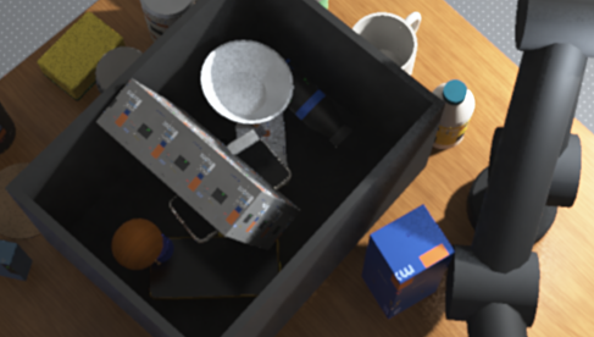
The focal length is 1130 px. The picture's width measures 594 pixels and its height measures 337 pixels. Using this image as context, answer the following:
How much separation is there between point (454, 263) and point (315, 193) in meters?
0.279

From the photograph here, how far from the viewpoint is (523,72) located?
120.1cm

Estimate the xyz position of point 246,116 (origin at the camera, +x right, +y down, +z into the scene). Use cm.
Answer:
(-6.1, -6.3, 138.4)

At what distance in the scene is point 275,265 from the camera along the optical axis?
140.2 cm

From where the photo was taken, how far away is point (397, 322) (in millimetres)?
1421

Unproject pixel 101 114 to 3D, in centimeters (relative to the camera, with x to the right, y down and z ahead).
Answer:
(-22.3, -6.2, 129.9)

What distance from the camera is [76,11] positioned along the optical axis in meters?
2.504

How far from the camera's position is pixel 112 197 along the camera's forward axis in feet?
4.839

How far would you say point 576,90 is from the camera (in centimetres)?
120.5

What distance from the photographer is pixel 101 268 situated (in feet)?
4.006

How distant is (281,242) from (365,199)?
0.680 feet

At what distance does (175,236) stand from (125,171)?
11.0 centimetres

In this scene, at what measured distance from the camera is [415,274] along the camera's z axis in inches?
48.82
